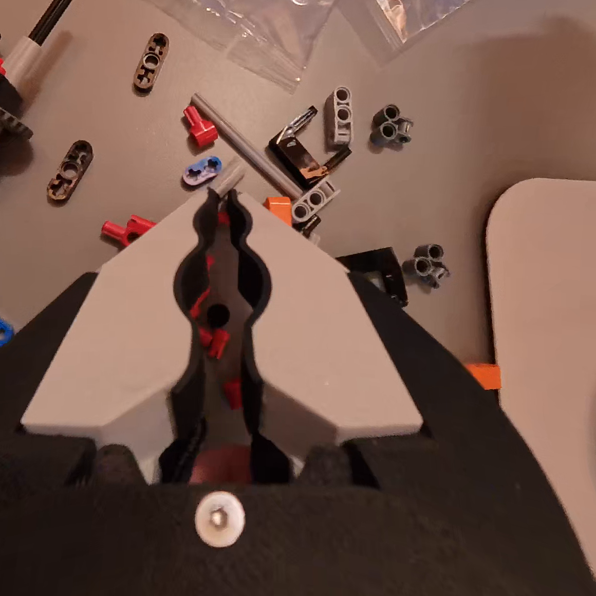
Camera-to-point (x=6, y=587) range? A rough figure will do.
Roughly 0.04 m
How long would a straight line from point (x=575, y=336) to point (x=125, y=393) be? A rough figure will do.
Roughly 0.19 m
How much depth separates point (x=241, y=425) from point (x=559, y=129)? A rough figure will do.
Roughly 0.05 m
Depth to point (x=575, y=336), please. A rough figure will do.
Roughly 0.20 m
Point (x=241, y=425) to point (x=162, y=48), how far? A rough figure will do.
Roughly 0.14 m
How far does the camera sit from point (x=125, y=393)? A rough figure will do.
Roughly 0.07 m
